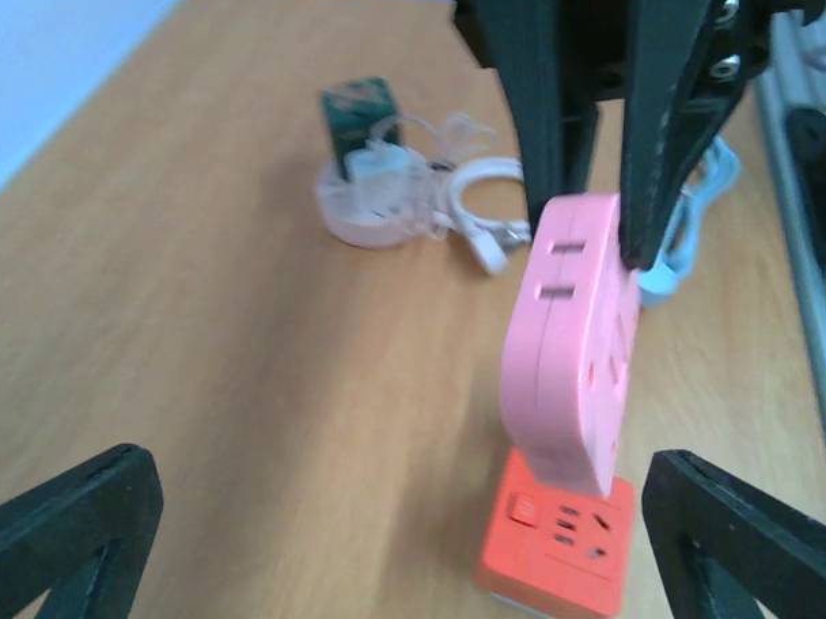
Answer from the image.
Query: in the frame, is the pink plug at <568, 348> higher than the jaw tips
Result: Yep.
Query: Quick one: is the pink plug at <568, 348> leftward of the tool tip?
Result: Nope.
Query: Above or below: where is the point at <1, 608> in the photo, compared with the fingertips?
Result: Below.
